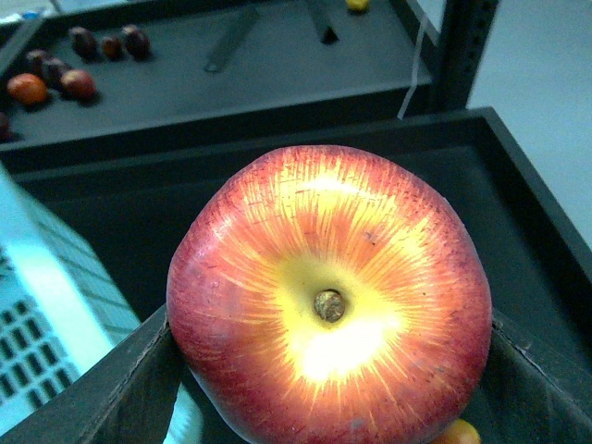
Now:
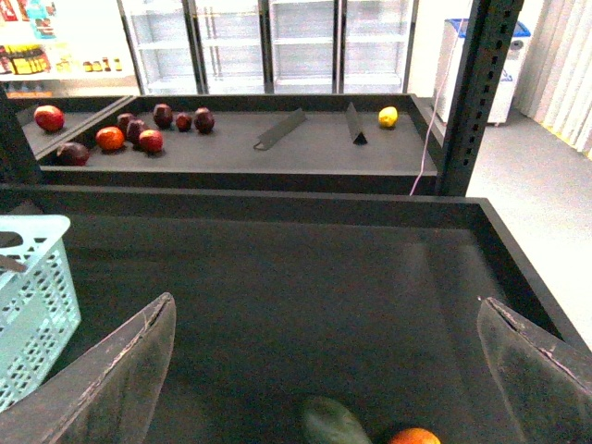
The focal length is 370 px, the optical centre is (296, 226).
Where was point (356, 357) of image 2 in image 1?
hidden
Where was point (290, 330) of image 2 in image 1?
hidden
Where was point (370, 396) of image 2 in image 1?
hidden
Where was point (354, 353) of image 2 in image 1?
hidden
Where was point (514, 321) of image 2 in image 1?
on the gripper
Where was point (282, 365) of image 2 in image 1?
hidden
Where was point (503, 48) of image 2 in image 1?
out of view
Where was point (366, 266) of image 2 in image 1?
hidden
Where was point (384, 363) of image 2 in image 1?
hidden
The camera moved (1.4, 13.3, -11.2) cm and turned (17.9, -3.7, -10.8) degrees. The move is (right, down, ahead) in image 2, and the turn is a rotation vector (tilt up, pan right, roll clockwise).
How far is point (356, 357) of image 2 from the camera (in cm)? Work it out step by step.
Same point in image 1: hidden, so can't triangulate
Estimated depth ≈ 56.0 cm
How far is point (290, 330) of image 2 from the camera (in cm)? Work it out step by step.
Same point in image 1: hidden, so can't triangulate
Estimated depth ≈ 60.6 cm
